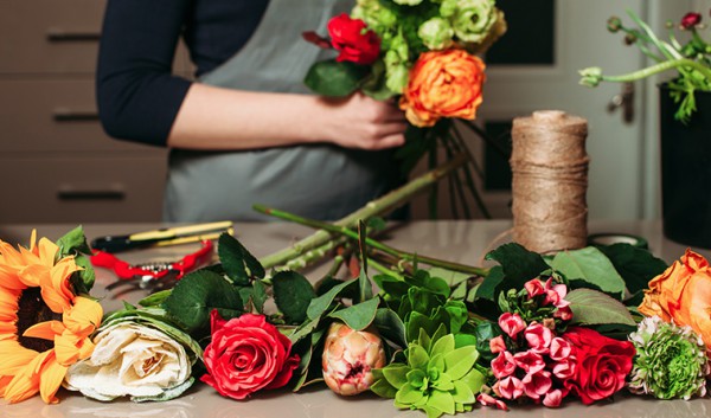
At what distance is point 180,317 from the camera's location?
2.17ft

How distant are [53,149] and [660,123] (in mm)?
2020

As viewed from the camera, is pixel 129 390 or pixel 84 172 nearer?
pixel 129 390

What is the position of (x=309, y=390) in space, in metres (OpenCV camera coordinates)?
(-0.03, 0.13, 0.68)

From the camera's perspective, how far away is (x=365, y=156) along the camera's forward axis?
1.37 meters

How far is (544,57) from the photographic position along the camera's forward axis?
278cm

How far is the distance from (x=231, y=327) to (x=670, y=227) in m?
0.62

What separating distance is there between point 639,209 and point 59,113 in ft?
5.34

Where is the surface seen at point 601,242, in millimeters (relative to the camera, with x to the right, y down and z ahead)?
(273, 37, 1102)

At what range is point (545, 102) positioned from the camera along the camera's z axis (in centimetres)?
279

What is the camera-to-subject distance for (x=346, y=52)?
107 centimetres

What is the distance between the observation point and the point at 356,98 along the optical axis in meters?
1.25

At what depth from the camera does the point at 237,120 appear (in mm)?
1294

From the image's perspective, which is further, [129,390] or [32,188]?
[32,188]

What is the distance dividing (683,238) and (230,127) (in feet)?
1.92

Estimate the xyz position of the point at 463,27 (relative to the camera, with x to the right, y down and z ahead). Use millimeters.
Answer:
(114, -190, 1041)

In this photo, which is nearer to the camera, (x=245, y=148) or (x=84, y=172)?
(x=245, y=148)

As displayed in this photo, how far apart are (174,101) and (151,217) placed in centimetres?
149

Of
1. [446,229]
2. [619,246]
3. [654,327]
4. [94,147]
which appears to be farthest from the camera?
[94,147]

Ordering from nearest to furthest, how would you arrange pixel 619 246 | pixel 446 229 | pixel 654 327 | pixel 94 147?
pixel 654 327 < pixel 619 246 < pixel 446 229 < pixel 94 147

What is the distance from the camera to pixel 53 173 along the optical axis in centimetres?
273

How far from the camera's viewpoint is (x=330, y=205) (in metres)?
1.38

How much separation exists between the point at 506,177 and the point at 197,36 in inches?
62.5
